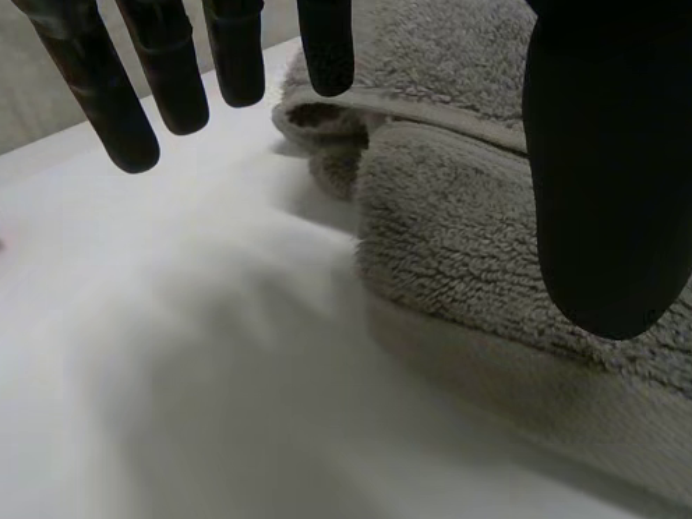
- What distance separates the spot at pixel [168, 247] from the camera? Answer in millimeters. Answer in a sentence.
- The distance from the camera to the spot at pixel [168, 247] is 268 mm.
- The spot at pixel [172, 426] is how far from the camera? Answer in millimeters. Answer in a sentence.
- The spot at pixel [172, 426] appears at a camera distance of 170 mm.
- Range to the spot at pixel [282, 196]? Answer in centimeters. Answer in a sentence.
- From the viewpoint of this photo, the spot at pixel [282, 196] is 29.0 cm away.
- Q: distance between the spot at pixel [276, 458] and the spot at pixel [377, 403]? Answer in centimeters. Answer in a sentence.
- A straight line from the spot at pixel [276, 458] to the spot at pixel [377, 403] would be 3.4 cm long.
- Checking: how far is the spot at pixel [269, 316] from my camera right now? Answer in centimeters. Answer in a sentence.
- The estimated depth of the spot at pixel [269, 316] from the camera is 20.9 cm.
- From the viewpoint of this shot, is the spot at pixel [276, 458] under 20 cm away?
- Yes
